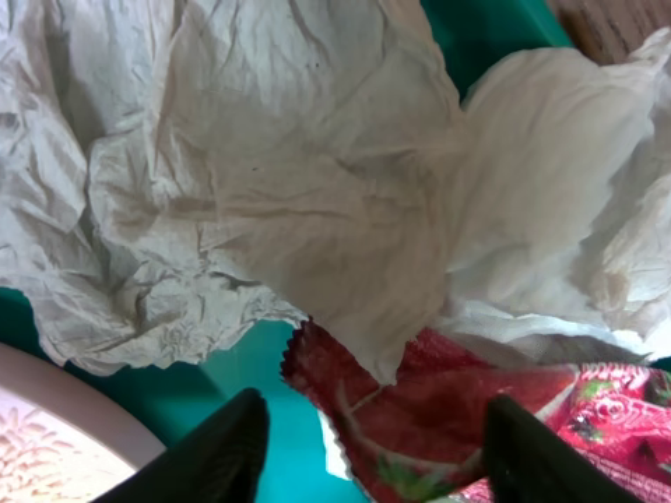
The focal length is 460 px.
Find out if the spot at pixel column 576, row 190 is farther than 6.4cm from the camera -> Yes.
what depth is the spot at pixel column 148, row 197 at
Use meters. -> The spot at pixel column 148, row 197 lies at roughly 0.090m from the camera.
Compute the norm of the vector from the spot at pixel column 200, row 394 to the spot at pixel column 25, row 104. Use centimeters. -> The spot at pixel column 200, row 394 and the spot at pixel column 25, row 104 are 8.7cm apart.
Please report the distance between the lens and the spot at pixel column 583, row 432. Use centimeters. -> The spot at pixel column 583, row 432 appears at a camera distance of 11.5cm.
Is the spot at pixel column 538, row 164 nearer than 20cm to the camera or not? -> Yes.
